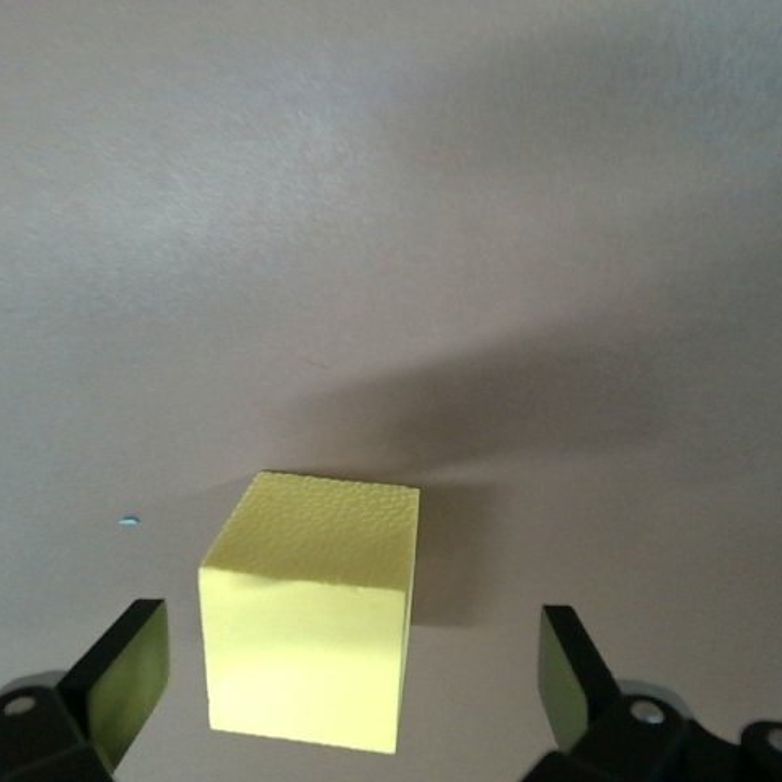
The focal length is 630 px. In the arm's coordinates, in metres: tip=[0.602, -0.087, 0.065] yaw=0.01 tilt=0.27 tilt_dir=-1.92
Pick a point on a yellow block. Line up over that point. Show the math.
Yellow block: at (310, 626)
Spot straight below the gripper: (361, 605)
Error right in the picture ~ -0.015 m
Error up in the picture ~ -0.008 m
Picture right, in the arm's axes = (cos(yaw), sin(yaw)) = (cos(0.01), sin(0.01)) = (1.000, 0.010)
Picture up, in the arm's axes = (-sin(yaw), cos(yaw)) = (-0.010, 1.000)
Move = error right * picture right + error up * picture up = -0.015 * (1.000, 0.010) + (-0.008) * (-0.010, 1.000) = (-0.015, -0.008) m
Target = tip + move = (0.602, -0.087) + (-0.015, -0.008) = (0.587, -0.095) m
Distance to move = sqrt((-0.015)**2 + (-0.008)**2) = 0.017 m
Lined up already (within 0.02 m)? 0.017 < 0.02, so yes
